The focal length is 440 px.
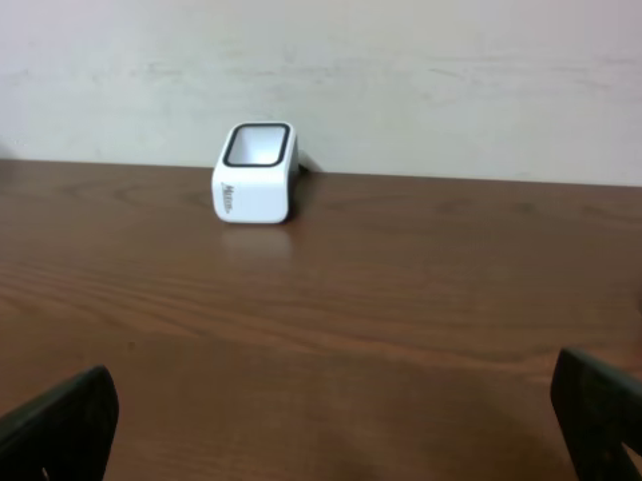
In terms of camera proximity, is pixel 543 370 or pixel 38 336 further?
pixel 38 336

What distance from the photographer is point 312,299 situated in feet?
1.27

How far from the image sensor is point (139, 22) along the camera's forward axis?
0.58 m

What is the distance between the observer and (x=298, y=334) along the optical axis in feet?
1.15

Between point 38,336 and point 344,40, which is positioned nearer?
point 38,336

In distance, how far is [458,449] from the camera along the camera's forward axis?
259mm

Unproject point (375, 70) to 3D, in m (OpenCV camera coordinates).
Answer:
(0.069, -0.216, 0.548)

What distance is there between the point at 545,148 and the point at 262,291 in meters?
0.41

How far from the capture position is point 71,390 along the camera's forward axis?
8.1 centimetres

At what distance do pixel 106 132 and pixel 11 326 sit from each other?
0.40 m

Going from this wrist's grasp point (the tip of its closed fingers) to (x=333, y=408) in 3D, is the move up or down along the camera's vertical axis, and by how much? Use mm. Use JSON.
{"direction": "down", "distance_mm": 77}

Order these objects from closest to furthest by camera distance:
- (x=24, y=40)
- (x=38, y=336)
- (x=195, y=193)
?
(x=38, y=336)
(x=195, y=193)
(x=24, y=40)

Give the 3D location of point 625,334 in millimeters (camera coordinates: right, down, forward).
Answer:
(235, 73, 331)

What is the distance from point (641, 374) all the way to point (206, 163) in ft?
1.92

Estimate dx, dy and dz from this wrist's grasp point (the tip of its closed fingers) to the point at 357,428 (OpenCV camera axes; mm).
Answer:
(23, 85, 180)

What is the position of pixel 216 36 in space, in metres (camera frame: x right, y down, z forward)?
(-0.139, -0.270, 0.571)

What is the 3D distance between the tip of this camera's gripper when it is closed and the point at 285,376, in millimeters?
230

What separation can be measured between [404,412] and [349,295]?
0.13 m

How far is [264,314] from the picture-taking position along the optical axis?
0.37 meters

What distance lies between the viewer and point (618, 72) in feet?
1.61

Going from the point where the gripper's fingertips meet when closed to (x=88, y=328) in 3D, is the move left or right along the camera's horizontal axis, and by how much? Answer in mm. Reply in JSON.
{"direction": "left", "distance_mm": 198}

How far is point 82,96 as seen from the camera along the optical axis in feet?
2.17

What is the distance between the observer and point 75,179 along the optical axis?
659 mm

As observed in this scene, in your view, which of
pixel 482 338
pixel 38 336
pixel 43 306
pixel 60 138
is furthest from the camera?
pixel 60 138

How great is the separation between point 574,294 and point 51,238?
554mm

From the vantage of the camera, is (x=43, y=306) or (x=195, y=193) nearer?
(x=43, y=306)

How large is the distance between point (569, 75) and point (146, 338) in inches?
20.99
